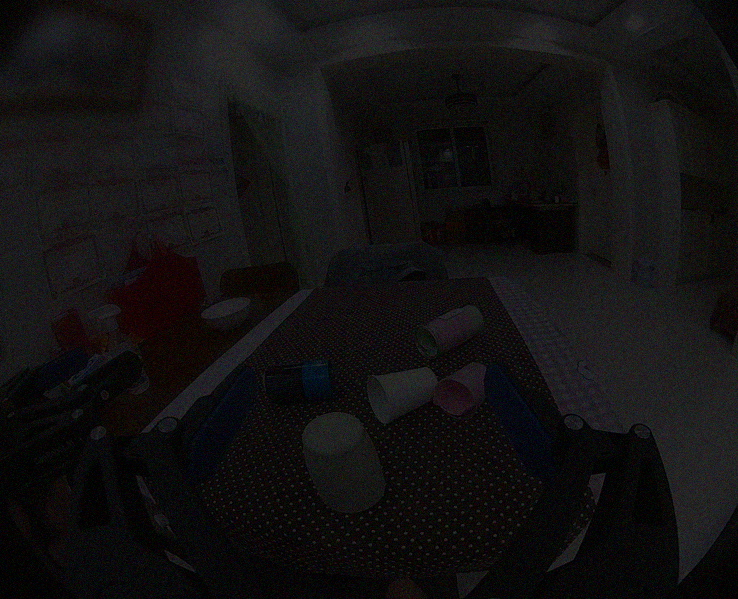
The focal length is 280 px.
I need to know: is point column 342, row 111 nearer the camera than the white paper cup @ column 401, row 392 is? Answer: no
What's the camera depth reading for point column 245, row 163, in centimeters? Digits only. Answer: 230.9
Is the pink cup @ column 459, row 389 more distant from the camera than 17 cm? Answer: yes
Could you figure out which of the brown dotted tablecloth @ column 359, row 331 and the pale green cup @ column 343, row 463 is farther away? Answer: brown dotted tablecloth
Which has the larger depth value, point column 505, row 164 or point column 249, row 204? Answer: point column 505, row 164
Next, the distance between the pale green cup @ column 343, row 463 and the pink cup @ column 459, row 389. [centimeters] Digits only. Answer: 20.0
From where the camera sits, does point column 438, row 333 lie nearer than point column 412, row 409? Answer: no
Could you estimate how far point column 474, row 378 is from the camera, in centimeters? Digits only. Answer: 35.0
